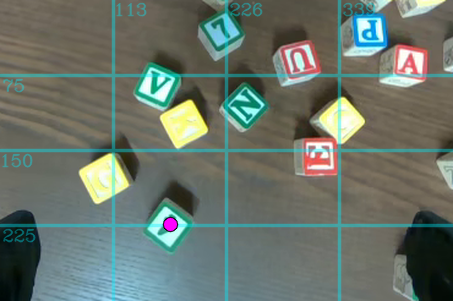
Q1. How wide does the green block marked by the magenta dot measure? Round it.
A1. 3 cm

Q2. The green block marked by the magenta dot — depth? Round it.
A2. 31 cm

